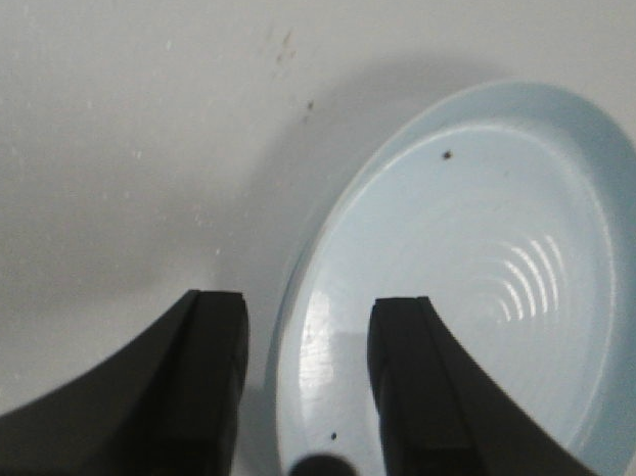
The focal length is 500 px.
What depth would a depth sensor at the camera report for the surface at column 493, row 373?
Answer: Maybe 209 mm.
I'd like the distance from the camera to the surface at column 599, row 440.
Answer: Close to 233 mm.
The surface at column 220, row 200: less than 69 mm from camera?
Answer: Nope.
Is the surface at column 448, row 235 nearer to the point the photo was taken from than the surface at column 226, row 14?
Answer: Nope.
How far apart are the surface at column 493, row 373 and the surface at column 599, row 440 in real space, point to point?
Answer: Looks like 71 mm.
